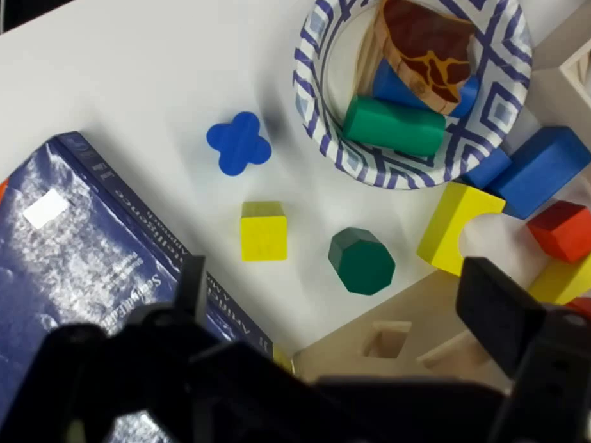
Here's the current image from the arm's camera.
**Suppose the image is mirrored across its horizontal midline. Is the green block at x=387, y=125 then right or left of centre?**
Right

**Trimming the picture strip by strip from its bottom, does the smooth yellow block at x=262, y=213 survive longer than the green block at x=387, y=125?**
No

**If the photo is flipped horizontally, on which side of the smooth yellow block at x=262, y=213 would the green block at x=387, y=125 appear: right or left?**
Left

